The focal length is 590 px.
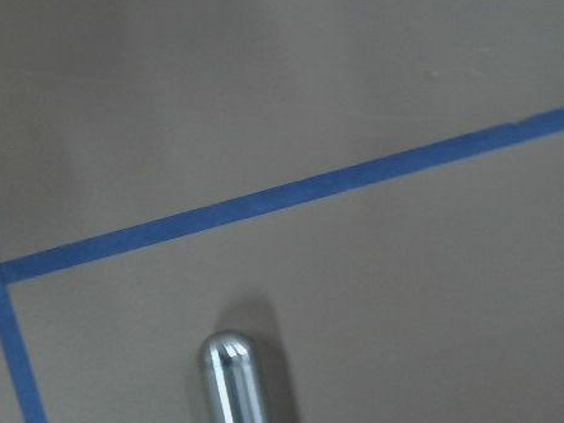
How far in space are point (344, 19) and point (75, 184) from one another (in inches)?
5.29

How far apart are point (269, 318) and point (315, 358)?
26 millimetres

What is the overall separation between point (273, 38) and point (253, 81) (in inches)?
0.79

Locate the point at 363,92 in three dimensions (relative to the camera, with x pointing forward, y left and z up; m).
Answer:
(0.250, -0.035, 0.050)

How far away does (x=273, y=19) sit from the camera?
0.250m

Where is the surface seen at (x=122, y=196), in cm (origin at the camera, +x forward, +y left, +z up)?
(25.5, 6.8, 0.7)

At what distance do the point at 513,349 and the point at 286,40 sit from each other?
6.45 inches

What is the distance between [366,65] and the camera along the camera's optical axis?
249 millimetres

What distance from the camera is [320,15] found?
0.249 meters

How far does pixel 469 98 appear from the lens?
24.9 cm

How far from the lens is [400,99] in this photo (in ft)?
0.819

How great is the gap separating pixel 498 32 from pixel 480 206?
2.88 inches

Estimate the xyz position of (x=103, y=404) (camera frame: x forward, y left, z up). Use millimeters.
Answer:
(258, 78, -84)

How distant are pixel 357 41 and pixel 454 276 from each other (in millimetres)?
108

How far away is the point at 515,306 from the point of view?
251 millimetres

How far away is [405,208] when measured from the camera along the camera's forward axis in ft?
0.824

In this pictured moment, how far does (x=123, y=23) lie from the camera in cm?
25.2

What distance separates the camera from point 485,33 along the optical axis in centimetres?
24.7
